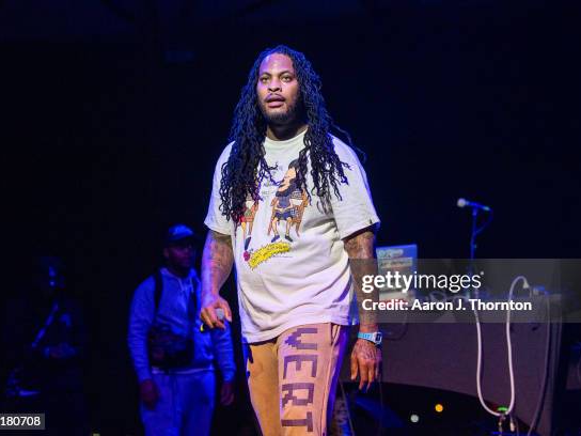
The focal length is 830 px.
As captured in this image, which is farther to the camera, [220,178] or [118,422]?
[118,422]

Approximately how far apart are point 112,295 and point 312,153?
21.0 ft

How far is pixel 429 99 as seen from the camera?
851 cm

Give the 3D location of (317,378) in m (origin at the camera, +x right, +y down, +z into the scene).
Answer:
(0.11, 0.63, 3.27)

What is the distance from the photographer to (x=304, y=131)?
12.1 feet

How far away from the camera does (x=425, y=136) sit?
8539 millimetres

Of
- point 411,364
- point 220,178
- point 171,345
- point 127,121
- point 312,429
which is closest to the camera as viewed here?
point 312,429

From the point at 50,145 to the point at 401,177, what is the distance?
3947 millimetres

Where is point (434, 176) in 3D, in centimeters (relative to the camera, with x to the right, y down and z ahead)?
(148, -42, 852)

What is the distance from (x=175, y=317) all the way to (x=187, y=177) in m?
2.57

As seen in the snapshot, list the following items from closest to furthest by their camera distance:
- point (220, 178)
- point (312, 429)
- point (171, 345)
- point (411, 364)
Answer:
point (312, 429)
point (220, 178)
point (411, 364)
point (171, 345)

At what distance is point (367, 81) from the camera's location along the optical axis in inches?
339

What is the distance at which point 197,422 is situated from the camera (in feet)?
22.0

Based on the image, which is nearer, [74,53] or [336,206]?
[336,206]

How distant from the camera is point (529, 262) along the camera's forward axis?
8102mm

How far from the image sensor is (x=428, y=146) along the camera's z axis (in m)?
8.54

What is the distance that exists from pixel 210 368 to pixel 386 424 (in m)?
1.79

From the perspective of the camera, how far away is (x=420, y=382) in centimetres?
561

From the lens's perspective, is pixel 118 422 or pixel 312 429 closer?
pixel 312 429

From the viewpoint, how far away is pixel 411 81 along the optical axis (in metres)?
8.49

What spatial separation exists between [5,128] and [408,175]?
4586 millimetres

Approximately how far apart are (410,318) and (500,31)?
3904mm

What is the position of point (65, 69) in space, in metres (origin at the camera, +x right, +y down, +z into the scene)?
(-2.54, -1.67, 9.36)
